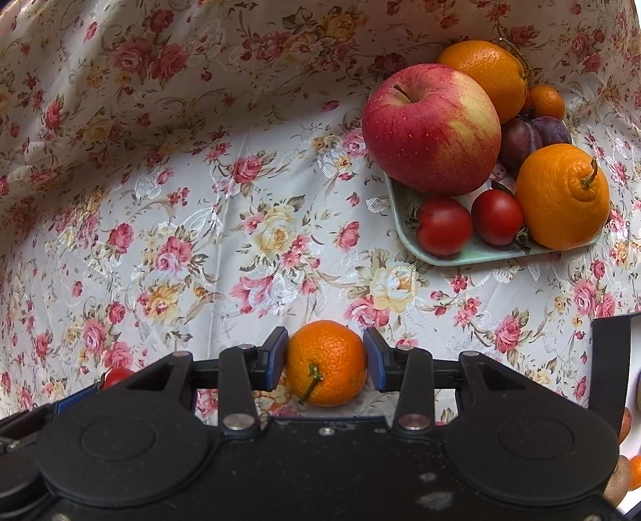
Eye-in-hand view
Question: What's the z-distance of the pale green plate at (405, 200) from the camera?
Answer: 170 mm

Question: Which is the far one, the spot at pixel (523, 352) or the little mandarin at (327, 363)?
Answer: the spot at pixel (523, 352)

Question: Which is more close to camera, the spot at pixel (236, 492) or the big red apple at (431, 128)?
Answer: the spot at pixel (236, 492)

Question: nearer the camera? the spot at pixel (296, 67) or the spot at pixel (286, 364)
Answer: the spot at pixel (286, 364)

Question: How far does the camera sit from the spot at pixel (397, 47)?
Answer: 165 mm

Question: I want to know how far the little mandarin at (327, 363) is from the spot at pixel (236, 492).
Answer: 80 mm

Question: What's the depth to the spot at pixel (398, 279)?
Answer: 167 mm

